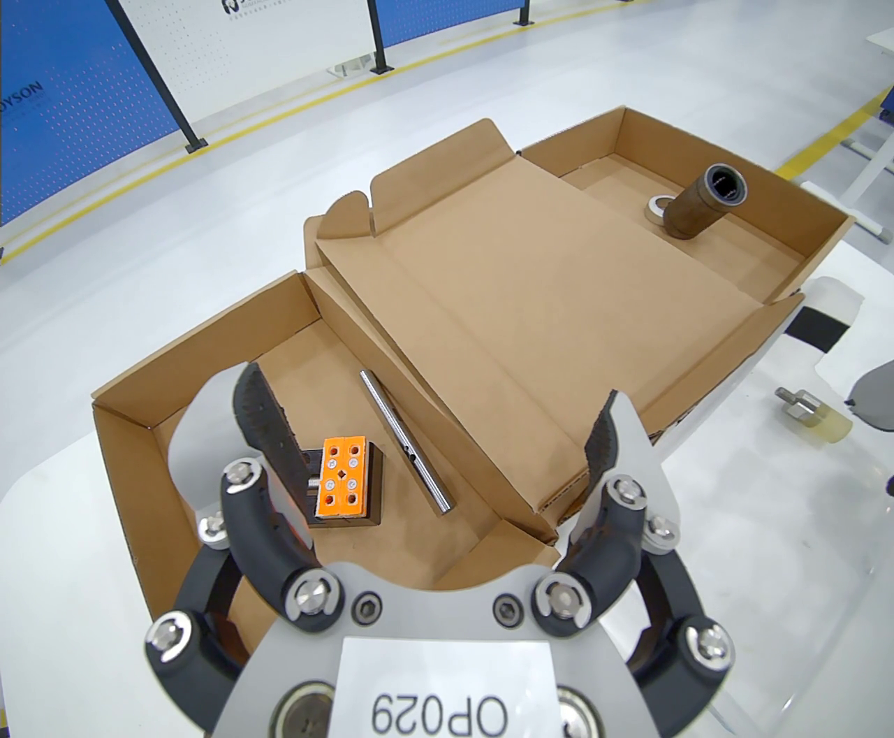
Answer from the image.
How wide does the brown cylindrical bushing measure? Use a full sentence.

Edge to edge, the brown cylindrical bushing spans 4.9 cm.

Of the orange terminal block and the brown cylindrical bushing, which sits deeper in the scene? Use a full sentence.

Of the orange terminal block and the brown cylindrical bushing, the more remote from the camera is the brown cylindrical bushing.

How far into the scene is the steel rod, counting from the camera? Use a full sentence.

In this image, the depth of the steel rod is roughly 28.7 cm.

